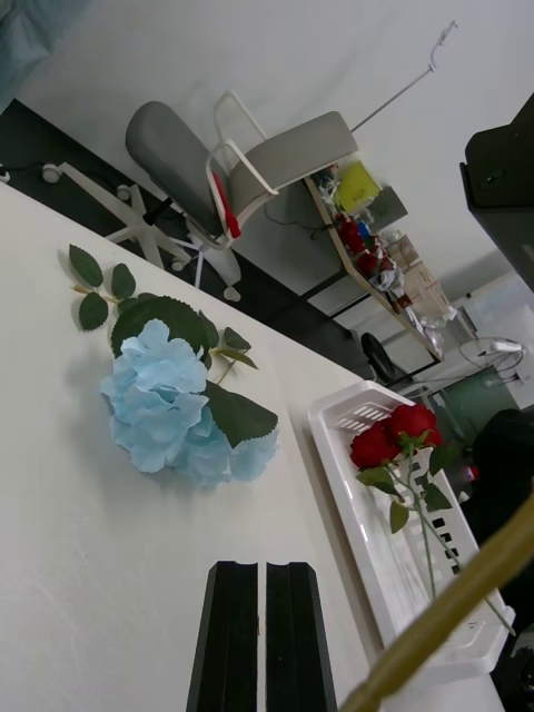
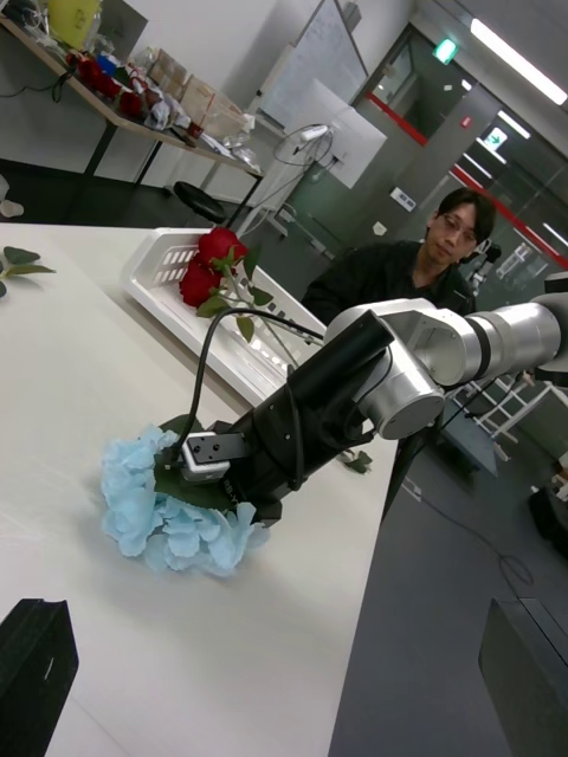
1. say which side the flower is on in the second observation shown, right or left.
left
